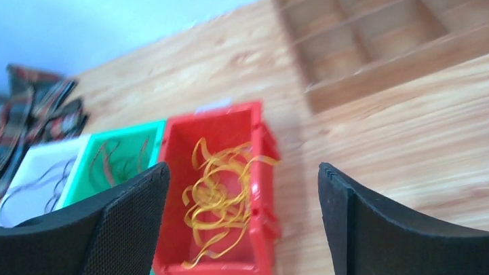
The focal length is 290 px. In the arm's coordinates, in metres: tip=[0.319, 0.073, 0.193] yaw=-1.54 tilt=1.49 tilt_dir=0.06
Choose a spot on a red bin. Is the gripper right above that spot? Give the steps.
Red bin: pixel (231, 125)
Spot straight below the gripper: (313, 253)
Error right in the image ≈ -0.068 m
Error up in the image ≈ 0.131 m
Image right, in the arm's axes = (cos(yaw), sin(yaw)) = (cos(-1.54), sin(-1.54)) = (0.031, -1.000)
Image up, in the arm's axes = (-sin(yaw), cos(yaw)) = (1.000, 0.031)
Move = error right · image right + error up · image up = -0.068 · (0.031, -1.000) + 0.131 · (1.000, 0.031) = (0.129, 0.072) m
Target = tip + move = (0.319, 0.073) + (0.129, 0.072) = (0.448, 0.145) m
Distance to move = √(0.129² + 0.072²) = 0.148 m
Lined up (within 0.02 m)? 0.148 ≥ 0.02, so no
